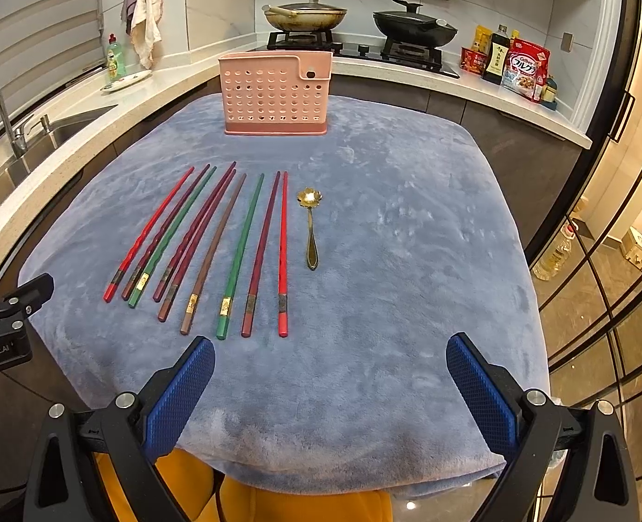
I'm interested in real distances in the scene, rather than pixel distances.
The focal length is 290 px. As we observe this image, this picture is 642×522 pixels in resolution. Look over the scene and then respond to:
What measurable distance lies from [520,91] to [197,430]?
1331mm

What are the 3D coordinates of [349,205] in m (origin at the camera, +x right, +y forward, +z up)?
(0.035, 0.347, 0.068)

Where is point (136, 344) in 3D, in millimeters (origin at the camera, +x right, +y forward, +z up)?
(-170, 217, -77)

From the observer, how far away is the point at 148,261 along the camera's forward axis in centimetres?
27.8

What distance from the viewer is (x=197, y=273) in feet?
0.893

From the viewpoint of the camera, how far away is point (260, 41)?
112.2cm

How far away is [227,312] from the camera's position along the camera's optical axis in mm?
242

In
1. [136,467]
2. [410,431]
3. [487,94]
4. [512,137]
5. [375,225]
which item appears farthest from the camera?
[512,137]

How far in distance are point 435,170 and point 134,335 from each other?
0.463 meters

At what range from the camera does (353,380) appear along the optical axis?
0.700 feet

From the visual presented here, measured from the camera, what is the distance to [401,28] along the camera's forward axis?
2.366ft

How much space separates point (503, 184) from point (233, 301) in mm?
1033

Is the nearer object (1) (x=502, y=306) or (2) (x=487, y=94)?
(1) (x=502, y=306)

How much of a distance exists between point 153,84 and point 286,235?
0.739 metres

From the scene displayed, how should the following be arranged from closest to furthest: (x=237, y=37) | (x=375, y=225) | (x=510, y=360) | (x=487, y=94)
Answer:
(x=510, y=360), (x=375, y=225), (x=487, y=94), (x=237, y=37)

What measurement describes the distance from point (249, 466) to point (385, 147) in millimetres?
476

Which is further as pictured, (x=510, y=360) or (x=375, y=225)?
(x=375, y=225)

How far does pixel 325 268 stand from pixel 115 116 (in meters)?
0.579

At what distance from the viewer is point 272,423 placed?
0.187m

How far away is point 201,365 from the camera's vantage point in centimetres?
9.9

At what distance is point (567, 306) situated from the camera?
43.50 inches

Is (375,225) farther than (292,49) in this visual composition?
No

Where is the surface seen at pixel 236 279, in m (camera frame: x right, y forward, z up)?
(-0.082, 0.271, -0.018)
